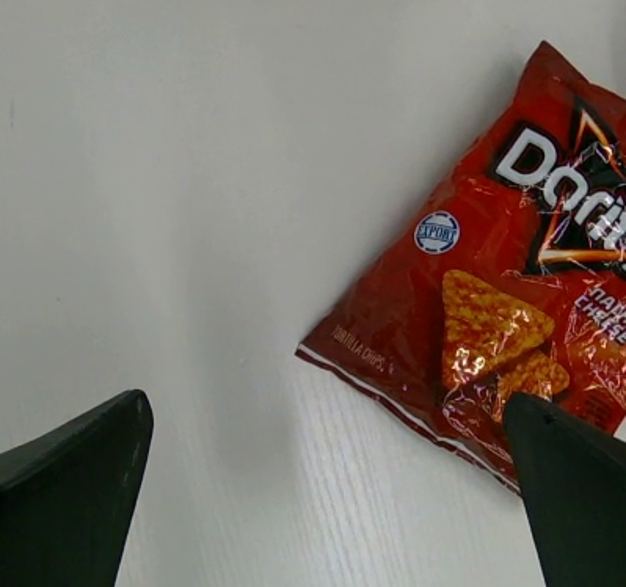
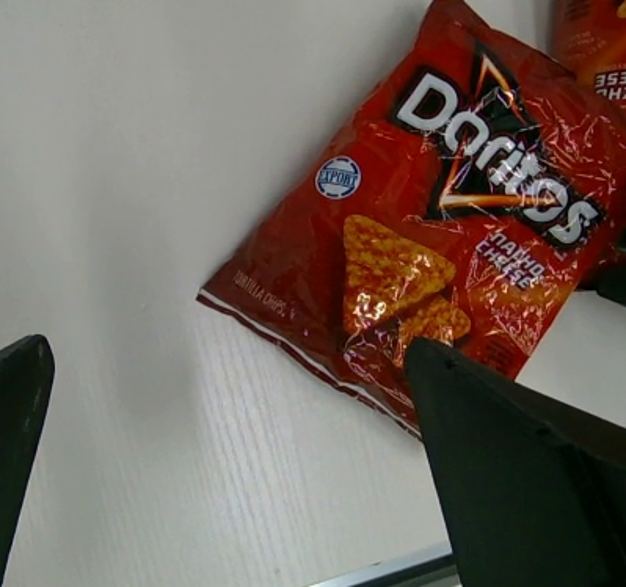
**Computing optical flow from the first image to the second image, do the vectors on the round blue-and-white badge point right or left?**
left

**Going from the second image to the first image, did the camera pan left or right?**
left

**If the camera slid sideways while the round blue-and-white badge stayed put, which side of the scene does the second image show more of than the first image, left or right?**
right

